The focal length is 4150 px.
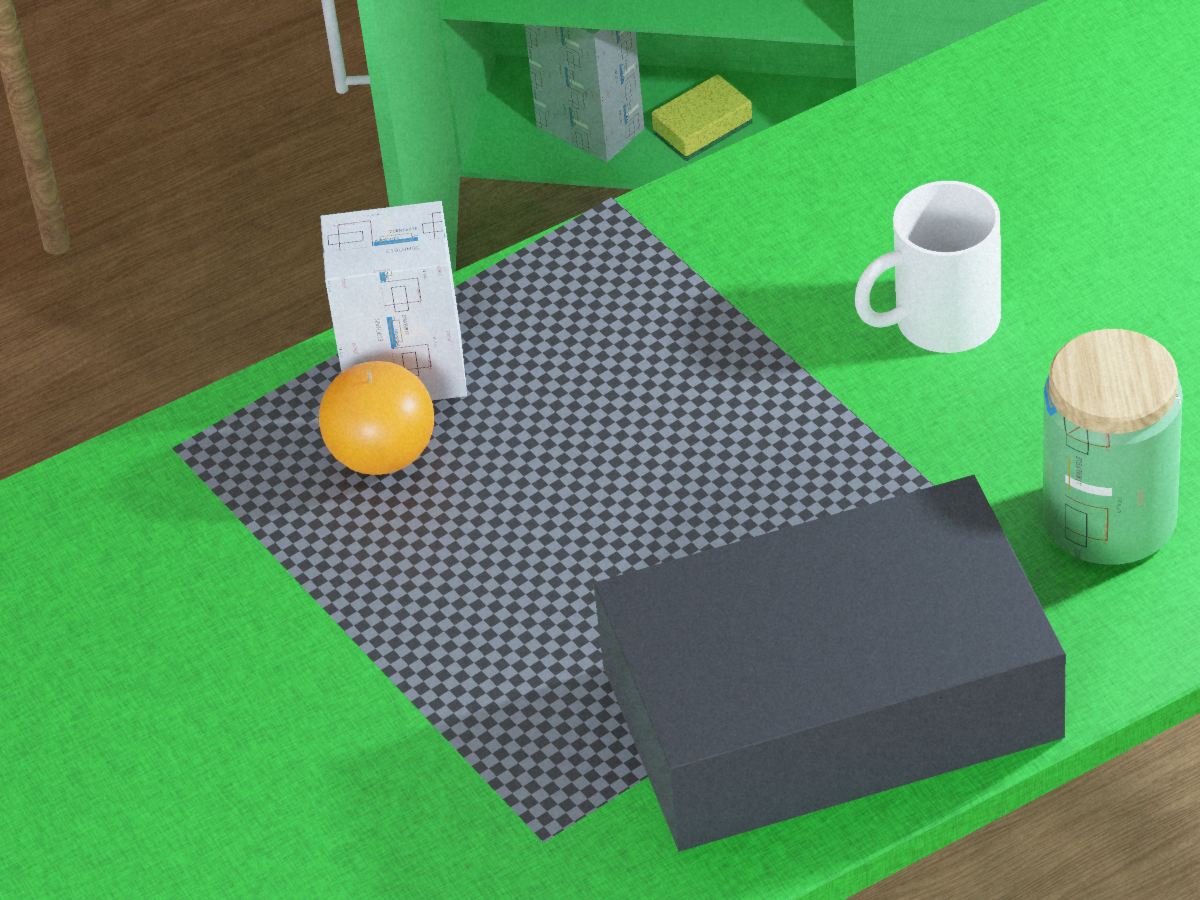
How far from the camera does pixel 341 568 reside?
2.77m

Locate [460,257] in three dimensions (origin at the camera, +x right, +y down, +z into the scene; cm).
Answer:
(-14.2, -19.6, 422.6)

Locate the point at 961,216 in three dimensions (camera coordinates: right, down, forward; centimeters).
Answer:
(24.9, -16.1, 286.1)

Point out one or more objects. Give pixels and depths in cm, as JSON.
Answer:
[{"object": "mug", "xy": [941, 268], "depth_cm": 280.4}]

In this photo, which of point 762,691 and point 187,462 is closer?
point 762,691

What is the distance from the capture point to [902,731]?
2574 mm

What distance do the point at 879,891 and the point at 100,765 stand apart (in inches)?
45.12

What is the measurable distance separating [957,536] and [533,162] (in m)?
1.73

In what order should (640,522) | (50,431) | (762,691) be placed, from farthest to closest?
(50,431) → (640,522) → (762,691)

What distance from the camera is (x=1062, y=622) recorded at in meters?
2.69

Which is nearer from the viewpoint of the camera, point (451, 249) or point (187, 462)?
point (187, 462)

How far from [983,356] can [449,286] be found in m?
0.38

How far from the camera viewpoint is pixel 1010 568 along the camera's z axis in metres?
2.62

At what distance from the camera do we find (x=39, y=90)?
4445mm

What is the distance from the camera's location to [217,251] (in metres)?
4.26

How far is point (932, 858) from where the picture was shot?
12.049 feet

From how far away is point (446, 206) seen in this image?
13.593 ft

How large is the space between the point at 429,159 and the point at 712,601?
4.742 feet
